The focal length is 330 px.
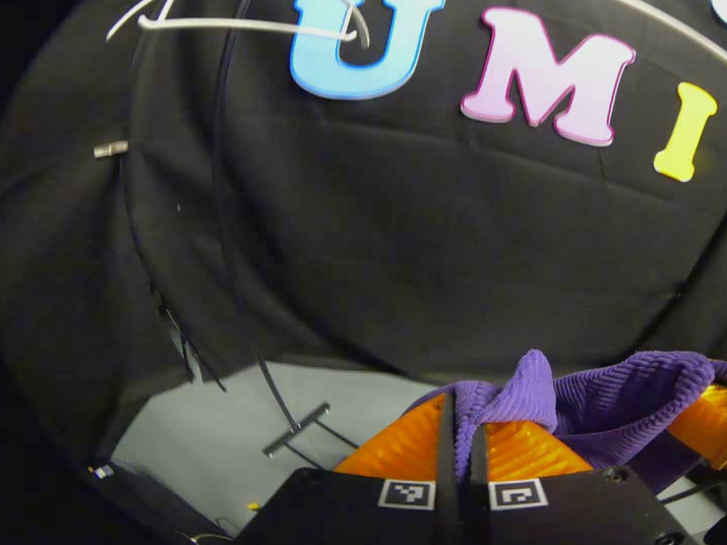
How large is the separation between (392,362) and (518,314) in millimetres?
462

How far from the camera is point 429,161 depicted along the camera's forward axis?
636mm

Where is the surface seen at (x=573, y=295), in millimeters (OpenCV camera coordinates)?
(583, 87, 775)

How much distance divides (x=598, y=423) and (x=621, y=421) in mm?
15

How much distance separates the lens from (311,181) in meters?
0.72

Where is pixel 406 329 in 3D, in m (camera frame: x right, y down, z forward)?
(0.121, 0.195, 0.954)

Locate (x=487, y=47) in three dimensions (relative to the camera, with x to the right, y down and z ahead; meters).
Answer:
(0.206, -0.505, 0.461)

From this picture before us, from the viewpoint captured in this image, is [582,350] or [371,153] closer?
[371,153]

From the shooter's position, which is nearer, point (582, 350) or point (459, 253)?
point (459, 253)

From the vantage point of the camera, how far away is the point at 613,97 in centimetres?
44.1

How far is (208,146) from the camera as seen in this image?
0.74 metres

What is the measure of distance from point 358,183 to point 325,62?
0.32 metres

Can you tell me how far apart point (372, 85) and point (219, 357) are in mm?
1086

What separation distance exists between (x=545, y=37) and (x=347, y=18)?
1.359 feet

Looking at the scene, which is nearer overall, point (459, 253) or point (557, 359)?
point (459, 253)

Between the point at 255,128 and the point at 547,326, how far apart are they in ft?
3.35

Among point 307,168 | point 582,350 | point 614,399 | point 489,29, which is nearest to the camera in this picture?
point 614,399

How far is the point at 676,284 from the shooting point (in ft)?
2.20

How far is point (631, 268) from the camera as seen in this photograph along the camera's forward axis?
679 mm

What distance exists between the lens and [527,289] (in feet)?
2.59

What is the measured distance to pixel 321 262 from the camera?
0.86m

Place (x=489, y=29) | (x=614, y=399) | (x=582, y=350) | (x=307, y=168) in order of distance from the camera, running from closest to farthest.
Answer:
(x=614, y=399)
(x=489, y=29)
(x=307, y=168)
(x=582, y=350)

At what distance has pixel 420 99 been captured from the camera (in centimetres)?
56.1
